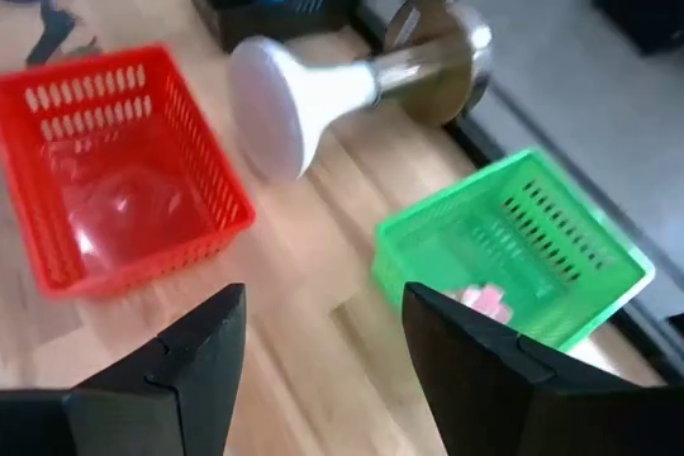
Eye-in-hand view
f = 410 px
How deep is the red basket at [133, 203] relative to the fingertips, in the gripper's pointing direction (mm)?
174 mm
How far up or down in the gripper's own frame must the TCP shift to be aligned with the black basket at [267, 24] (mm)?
up by 96 mm
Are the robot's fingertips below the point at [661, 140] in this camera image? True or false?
true
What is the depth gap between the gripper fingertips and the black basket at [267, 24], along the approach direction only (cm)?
29.7 cm
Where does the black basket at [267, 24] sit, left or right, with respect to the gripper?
left
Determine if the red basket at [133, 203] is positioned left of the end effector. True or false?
true
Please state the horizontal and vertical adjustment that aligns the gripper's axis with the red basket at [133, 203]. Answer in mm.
left by 120 mm, down by 28 mm
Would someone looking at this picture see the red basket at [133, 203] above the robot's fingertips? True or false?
true
